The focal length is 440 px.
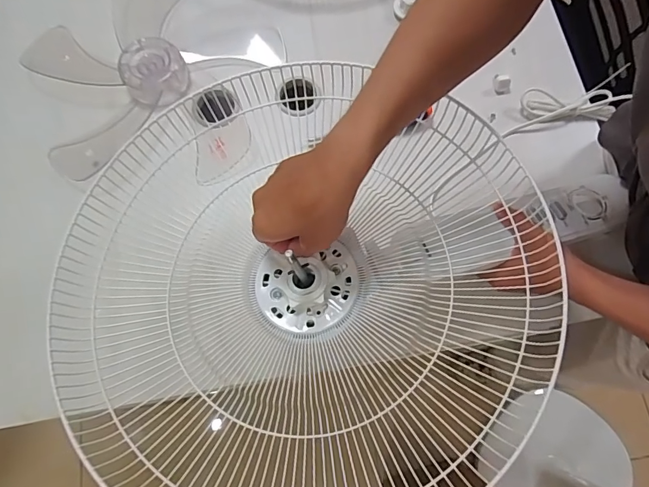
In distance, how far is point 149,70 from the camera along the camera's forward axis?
0.65m

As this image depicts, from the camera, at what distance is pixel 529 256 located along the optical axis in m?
0.46

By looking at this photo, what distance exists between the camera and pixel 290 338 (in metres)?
0.41

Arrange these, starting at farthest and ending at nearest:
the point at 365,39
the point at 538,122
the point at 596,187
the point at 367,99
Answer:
the point at 365,39, the point at 538,122, the point at 596,187, the point at 367,99

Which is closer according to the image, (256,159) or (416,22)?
(416,22)

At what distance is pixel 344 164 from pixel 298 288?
0.13 meters

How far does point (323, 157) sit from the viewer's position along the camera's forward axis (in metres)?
0.34

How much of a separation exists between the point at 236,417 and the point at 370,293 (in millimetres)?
164

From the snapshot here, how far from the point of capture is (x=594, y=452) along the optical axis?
1177mm

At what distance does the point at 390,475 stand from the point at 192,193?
0.44 m

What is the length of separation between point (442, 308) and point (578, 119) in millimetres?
411

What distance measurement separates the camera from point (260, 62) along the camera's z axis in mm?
678

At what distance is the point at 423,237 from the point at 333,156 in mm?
181

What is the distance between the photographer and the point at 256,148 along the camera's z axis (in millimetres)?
643

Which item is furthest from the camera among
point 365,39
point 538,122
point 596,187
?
point 365,39

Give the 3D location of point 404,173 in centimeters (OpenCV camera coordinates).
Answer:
(8.6, -7.3, 45.5)

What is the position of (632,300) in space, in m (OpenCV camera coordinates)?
(0.295, 0.054, 0.398)

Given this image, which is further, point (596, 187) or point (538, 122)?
point (538, 122)

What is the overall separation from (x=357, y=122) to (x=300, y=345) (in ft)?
0.68

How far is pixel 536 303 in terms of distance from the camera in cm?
44.1

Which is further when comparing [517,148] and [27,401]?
[517,148]

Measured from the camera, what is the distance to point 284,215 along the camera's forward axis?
0.35 meters

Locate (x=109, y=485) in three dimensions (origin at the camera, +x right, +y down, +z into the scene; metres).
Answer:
(-0.162, 0.184, 0.338)
